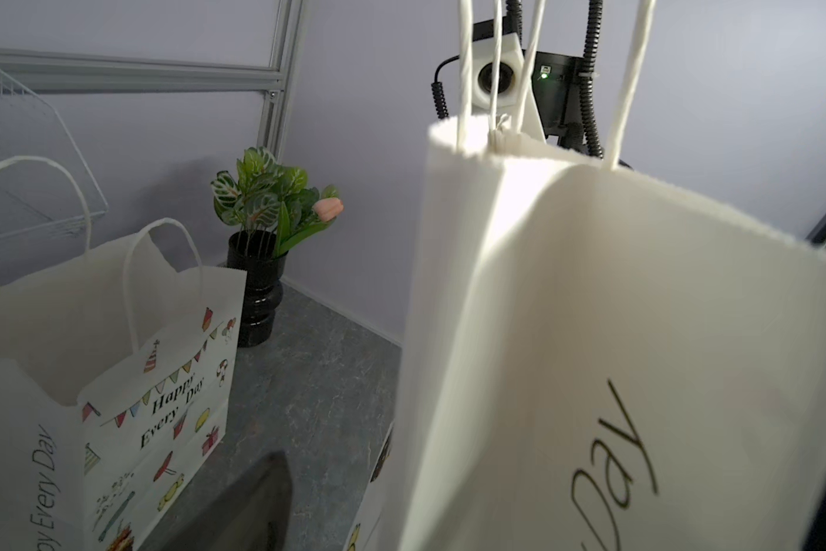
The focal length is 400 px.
Operator: sideways offset the bag at (59, 430) vs gripper
Robot: Centering the tool tip on the bag at (59, 430) calls for a sideways translation of 304 millimeters to the left.
Operator: How far forward along the gripper's axis does the bag at (59, 430) sit relative to the gripper's fingertips?
Robot: Ignoring sideways offset, the bag at (59, 430) is ahead of the fingertips along the approach axis by 143 millimeters.
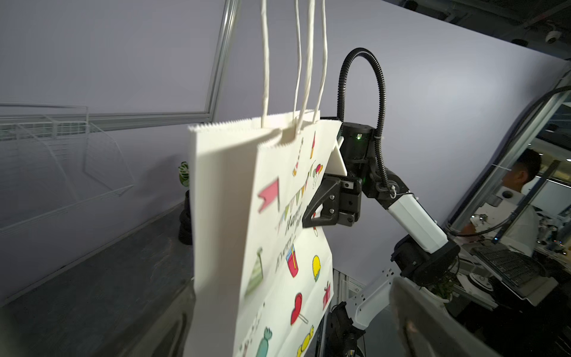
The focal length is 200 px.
Operator: sideways offset the bag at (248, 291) vs gripper
Robot: Centering the tool tip on the bag calls for a sideways translation of 22 millimeters to the left.
Operator: How far forward along the gripper's axis does the bag sit relative to the gripper's fingertips?
Robot: Ignoring sideways offset, the bag is ahead of the fingertips along the approach axis by 9 millimeters.
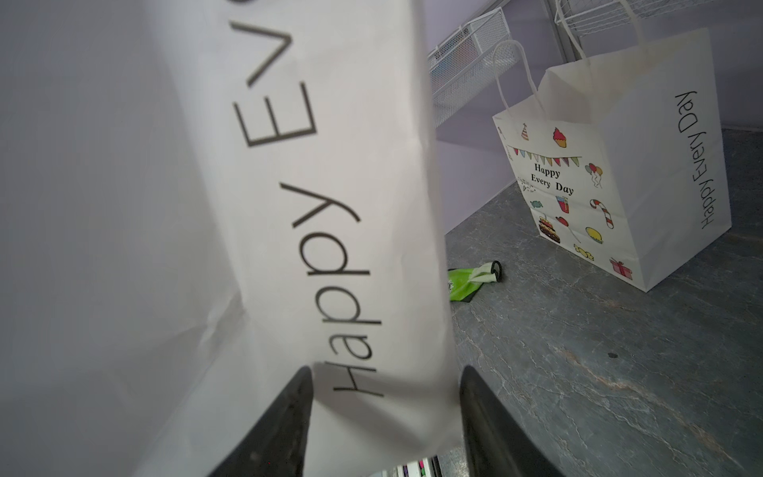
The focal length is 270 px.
Operator: sideways offset the bag at (613, 144) vs gripper
Robot: Centering the tool tip on the bag at (613, 144) calls for a sideways translation of 249 millimeters to the right.
Operator: How far forward along the gripper's axis does the bag at (613, 144) sit relative to the gripper's fingertips?
Robot: Ignoring sideways offset, the bag at (613, 144) is ahead of the fingertips along the approach axis by 241 millimeters.
